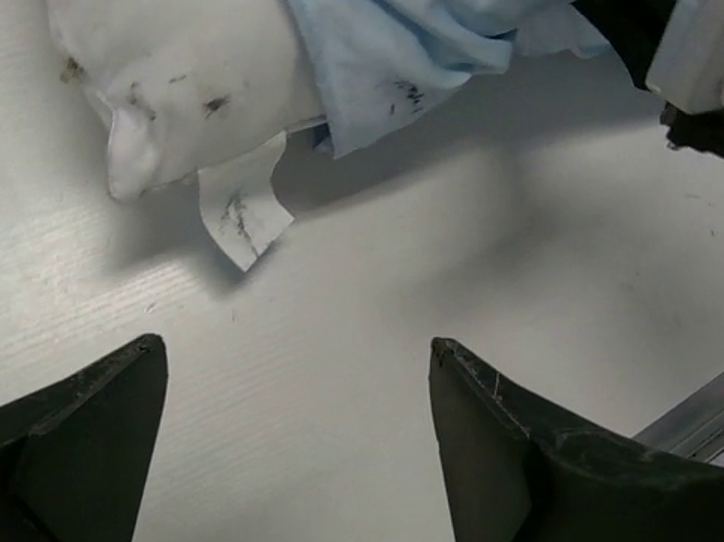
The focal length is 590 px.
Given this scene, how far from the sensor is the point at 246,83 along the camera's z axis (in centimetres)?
24.4

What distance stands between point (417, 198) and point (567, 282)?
0.136 m

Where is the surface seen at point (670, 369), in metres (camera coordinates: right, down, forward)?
(0.243, 0.078, 0.479)

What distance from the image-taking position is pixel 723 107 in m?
0.228

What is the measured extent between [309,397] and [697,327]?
13.40 inches

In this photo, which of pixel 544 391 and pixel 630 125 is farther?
pixel 630 125

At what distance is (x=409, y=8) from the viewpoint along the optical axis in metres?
0.259

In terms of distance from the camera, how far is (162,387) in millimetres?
141

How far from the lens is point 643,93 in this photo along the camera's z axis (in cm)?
53.2

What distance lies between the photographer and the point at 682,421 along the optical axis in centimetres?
47.3

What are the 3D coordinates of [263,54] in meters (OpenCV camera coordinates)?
(-0.041, -0.089, 0.242)

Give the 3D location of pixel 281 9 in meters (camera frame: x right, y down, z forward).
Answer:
(-0.033, -0.107, 0.239)

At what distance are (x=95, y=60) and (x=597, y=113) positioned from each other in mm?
409

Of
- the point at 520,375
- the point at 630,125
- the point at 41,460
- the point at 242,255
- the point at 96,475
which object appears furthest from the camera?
the point at 630,125

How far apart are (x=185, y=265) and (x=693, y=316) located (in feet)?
1.345

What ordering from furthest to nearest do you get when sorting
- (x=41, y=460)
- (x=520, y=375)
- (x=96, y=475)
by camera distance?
1. (x=520, y=375)
2. (x=96, y=475)
3. (x=41, y=460)

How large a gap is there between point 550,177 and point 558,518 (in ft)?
1.414

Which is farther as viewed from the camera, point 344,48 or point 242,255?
point 242,255

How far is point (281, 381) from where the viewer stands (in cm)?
35.2

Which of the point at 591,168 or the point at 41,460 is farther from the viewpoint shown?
the point at 591,168

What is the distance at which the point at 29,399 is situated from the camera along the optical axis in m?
0.096

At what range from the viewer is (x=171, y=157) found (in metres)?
0.246

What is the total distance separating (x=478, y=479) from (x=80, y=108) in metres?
0.327
